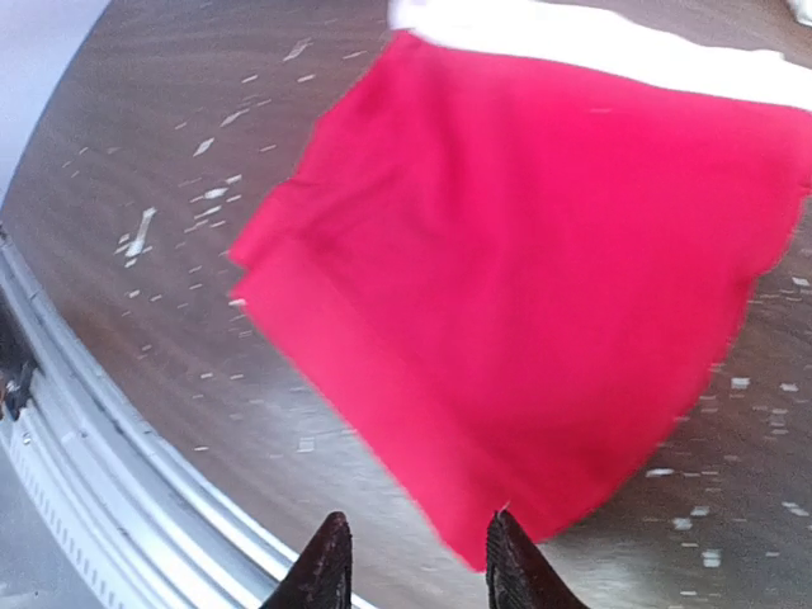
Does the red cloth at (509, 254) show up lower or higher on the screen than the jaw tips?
higher

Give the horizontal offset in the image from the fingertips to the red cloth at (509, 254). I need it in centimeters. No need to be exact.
3 centimeters to the right

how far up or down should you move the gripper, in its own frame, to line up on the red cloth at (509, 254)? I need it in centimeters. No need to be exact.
4 centimeters up

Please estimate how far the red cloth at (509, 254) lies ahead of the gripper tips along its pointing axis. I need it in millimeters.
88 millimeters

